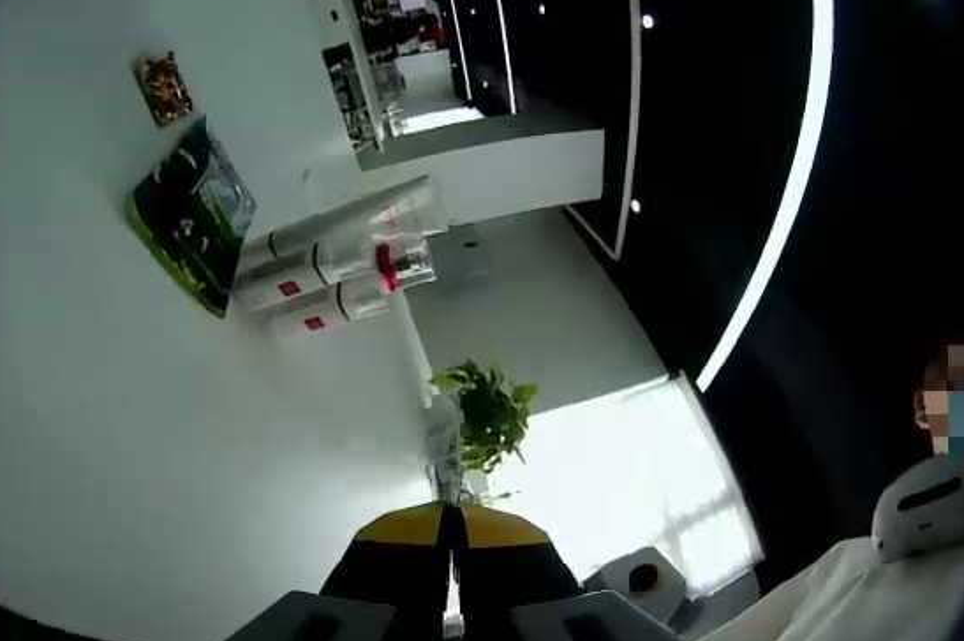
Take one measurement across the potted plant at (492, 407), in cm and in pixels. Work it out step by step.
Actual size ≈ 31.1 cm
Endpoints: (476, 364), (509, 452)
Size in pixels = √((509 − 476)² + (452 − 364)²) = 94 px
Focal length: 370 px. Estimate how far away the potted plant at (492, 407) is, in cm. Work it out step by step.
Distance = focal length × actual size ÷ size in pixels = 370 × 31.1 ÷ 94 = 122.4 cm
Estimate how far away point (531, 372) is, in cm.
284.8
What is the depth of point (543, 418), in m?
2.64
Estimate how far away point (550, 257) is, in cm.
352.2
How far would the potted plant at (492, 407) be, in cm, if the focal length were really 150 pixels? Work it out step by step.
Distance = focal length × actual size ÷ size in pixels = 150 × 31.1 ÷ 94 = 49.6 cm
